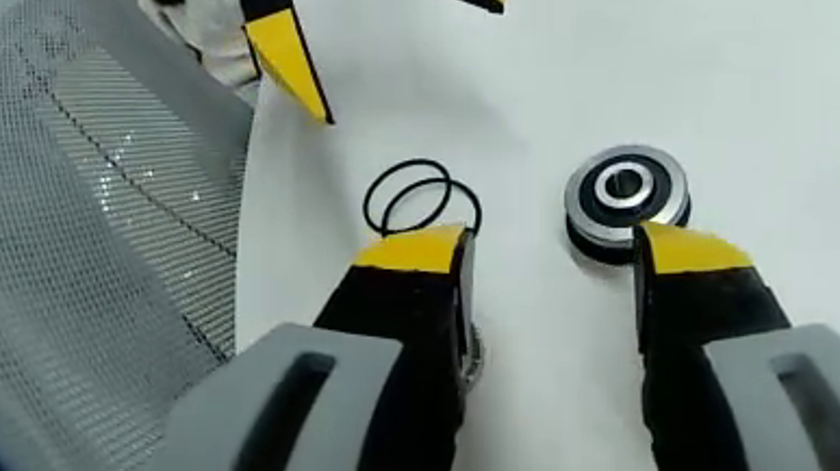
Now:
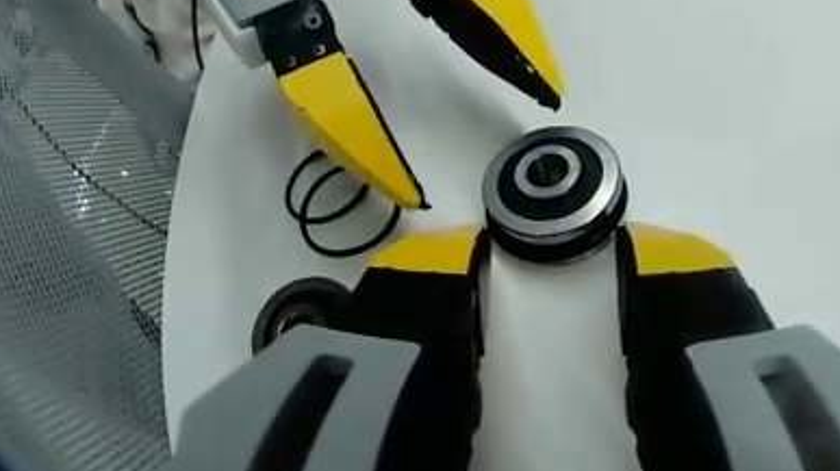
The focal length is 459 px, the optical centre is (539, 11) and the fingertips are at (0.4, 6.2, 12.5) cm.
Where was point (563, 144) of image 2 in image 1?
[635, 161]
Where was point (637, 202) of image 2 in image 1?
[695, 211]
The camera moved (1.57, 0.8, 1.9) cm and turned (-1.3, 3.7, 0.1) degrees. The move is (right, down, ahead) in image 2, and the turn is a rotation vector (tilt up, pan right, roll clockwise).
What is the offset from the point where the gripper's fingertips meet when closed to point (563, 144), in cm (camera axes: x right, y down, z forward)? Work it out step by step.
Same point in image 1: (635, 161)
Lens distortion: too large to triangulate
Depth by eye ≈ 13.6 cm
Right of the camera ≈ 0.7 cm
Down from the camera ≈ 4.1 cm
From the fingertips = (right, down, depth) - fingertips = (0.7, 4.1, 13.6) - (0.4, 6.2, 12.5) = (0.3, -2.1, 1.1) cm
If I closed now, would that point be between the fingertips? no
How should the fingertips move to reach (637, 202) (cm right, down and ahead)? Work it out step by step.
Same point in image 1: (695, 211)
Lens distortion: too large to triangulate
Depth by eye ≈ 13.1 cm
Right of the camera ≈ 3.0 cm
Down from the camera ≈ 5.9 cm
From the fingertips = (right, down, depth) - fingertips = (3.0, 5.9, 13.1) - (0.4, 6.2, 12.5) = (2.6, -0.3, 0.6) cm
If I closed now, would that point be between the fingertips? maybe
